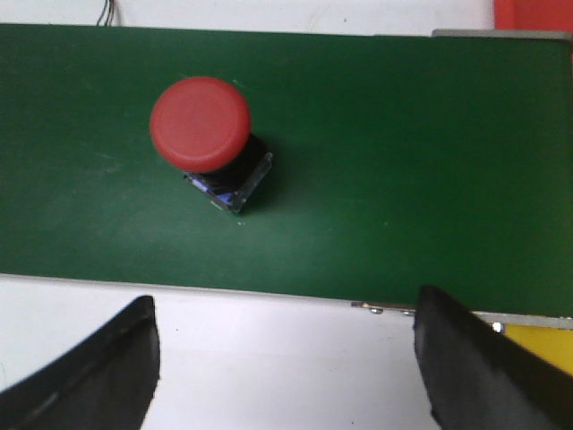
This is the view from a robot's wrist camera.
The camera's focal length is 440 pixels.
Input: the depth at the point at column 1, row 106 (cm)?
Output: 25.6 cm
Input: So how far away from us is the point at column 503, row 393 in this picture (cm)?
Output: 7.4 cm
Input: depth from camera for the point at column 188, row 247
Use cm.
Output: 22.9 cm
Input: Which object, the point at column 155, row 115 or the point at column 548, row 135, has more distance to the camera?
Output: the point at column 548, row 135
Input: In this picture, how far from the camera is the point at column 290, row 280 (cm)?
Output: 22.2 cm
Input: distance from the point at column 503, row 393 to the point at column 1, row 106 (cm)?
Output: 28.6 cm
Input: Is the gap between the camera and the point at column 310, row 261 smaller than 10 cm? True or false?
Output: false
